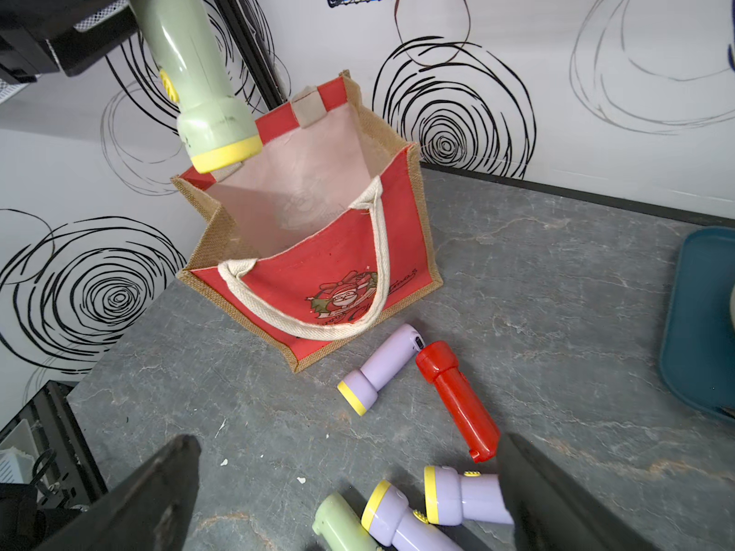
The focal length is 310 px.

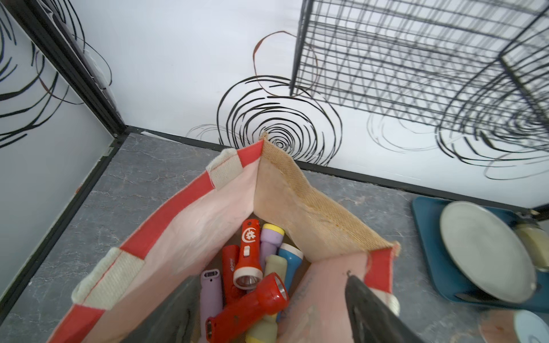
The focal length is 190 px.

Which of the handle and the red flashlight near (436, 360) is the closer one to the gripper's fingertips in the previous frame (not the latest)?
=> the handle
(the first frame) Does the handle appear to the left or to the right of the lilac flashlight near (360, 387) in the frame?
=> left
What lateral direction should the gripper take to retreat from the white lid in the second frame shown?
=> left
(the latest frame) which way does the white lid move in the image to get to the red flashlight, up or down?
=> down
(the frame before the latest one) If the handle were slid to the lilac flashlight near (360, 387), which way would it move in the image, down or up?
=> down
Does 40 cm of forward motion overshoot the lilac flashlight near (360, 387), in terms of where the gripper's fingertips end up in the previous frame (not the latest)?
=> yep
